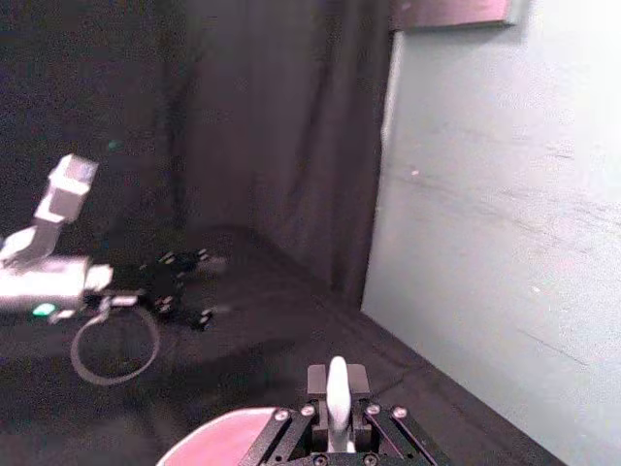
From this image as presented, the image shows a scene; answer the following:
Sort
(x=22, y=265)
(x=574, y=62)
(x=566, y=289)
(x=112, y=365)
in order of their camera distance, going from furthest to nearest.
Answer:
(x=566, y=289) → (x=574, y=62) → (x=112, y=365) → (x=22, y=265)

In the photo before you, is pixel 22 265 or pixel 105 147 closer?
pixel 22 265

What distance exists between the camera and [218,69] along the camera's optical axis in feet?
2.629

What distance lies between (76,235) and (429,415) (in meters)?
0.758

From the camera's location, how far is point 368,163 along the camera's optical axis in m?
0.931

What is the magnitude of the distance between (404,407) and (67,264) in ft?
1.337

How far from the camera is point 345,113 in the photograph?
89.8cm

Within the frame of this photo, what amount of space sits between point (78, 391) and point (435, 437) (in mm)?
401

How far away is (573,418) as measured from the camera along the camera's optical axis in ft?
2.216

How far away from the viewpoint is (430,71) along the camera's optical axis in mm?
812

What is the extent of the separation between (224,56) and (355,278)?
2.042ft

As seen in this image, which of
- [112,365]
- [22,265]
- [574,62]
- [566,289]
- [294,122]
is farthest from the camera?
[294,122]

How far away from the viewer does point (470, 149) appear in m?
0.765

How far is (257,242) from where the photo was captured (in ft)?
2.914

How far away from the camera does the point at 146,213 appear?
0.856m

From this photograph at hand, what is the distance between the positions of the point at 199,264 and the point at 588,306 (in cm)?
62.8

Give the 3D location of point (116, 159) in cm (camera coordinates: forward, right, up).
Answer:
(78.0, -39.6, 15.2)

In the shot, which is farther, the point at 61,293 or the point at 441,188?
the point at 441,188

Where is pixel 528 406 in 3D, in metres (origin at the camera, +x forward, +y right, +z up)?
(0.740, 0.427, -0.337)

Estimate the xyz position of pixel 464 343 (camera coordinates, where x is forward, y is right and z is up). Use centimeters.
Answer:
(83.9, 34.1, -24.1)

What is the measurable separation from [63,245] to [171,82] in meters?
0.407

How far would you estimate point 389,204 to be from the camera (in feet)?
3.160

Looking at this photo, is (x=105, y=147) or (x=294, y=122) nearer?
(x=105, y=147)
